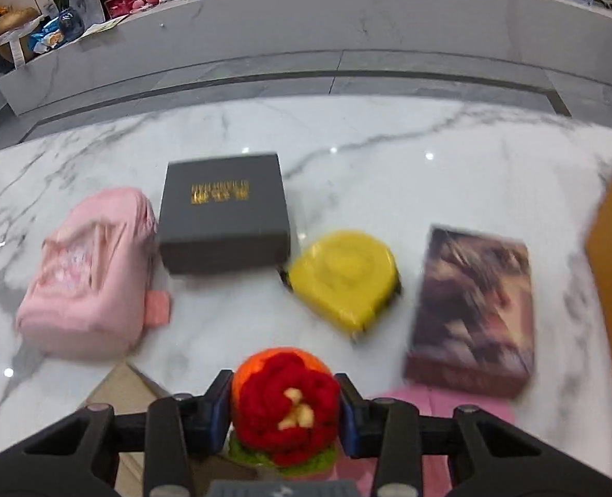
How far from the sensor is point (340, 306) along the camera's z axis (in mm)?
186

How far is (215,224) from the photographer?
20.7cm

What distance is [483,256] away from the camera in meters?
0.183

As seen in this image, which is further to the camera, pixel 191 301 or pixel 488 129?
pixel 488 129

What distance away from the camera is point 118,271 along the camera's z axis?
201mm

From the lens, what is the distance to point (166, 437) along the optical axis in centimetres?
7.0

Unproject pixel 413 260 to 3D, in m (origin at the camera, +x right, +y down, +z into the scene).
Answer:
(0.063, 0.006, 0.221)

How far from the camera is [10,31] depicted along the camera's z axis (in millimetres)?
1349

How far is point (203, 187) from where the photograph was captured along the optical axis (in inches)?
8.90

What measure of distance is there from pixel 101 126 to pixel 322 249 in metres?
0.367

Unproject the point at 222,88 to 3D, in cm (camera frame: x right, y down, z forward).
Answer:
(-29.6, -59.1, 131.0)

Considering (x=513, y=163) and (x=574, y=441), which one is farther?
(x=513, y=163)

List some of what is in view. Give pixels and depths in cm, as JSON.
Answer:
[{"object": "pink pouch", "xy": [89, 273], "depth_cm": 19.9}, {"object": "dark grey box", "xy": [224, 212], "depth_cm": 21.3}, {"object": "book", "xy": [472, 304], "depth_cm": 15.7}, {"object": "yellow tape measure", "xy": [343, 279], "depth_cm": 19.5}, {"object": "crocheted flower", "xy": [285, 416], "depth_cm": 10.5}]

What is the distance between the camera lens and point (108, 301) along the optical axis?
189mm

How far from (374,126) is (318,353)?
0.202 meters

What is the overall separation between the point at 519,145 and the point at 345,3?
4.059 feet

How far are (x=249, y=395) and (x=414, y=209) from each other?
178mm

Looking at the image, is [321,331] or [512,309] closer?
[512,309]
